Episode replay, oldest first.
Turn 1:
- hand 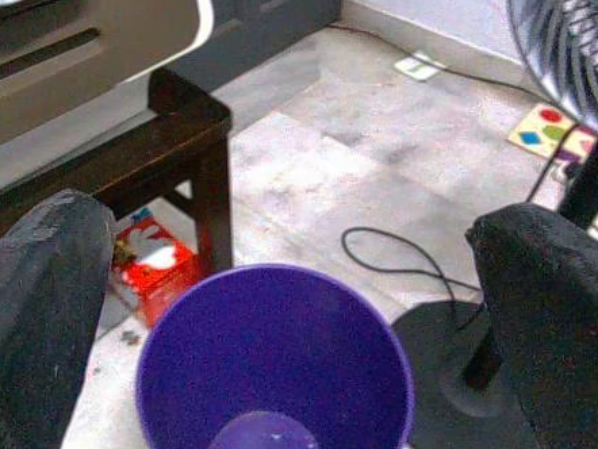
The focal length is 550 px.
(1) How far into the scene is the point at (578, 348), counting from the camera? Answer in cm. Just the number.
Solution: 7.7
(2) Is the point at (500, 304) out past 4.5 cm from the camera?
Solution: Yes.
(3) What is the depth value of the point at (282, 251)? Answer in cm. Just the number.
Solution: 106.0
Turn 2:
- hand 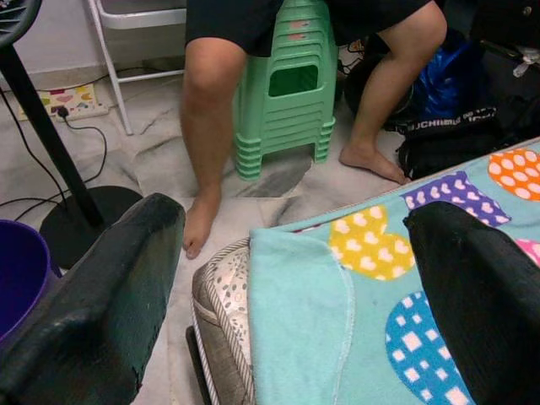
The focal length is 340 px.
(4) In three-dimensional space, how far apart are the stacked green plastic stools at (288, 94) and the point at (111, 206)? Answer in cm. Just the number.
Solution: 61.2
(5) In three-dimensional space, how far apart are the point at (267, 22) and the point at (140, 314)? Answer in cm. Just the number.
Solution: 75.0
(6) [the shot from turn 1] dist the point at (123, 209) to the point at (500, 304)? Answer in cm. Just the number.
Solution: 55.2
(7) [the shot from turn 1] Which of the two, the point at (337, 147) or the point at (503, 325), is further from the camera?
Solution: point at (337, 147)
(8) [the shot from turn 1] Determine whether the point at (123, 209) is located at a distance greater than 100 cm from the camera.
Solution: No.
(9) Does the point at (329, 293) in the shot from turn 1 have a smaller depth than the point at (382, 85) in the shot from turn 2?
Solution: Yes.
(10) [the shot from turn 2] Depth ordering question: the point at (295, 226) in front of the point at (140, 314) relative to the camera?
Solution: No.
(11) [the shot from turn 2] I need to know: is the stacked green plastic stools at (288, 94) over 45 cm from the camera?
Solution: Yes.
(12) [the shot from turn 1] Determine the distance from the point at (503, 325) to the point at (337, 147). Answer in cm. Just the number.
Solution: 118.8
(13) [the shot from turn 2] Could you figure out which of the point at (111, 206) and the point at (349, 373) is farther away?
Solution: point at (111, 206)
